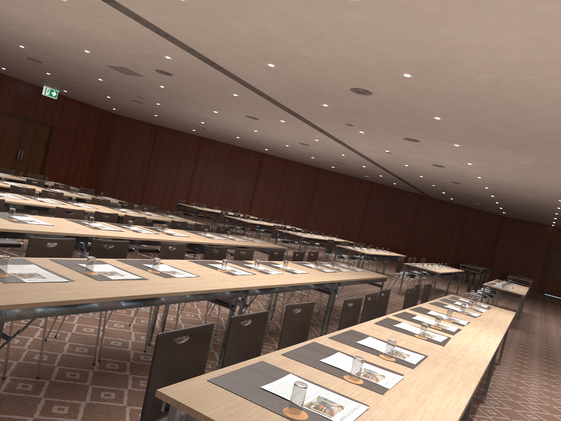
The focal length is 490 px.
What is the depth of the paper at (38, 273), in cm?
303.9
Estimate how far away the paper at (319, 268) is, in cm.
705.1
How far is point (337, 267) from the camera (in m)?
7.63
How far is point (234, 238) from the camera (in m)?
8.56
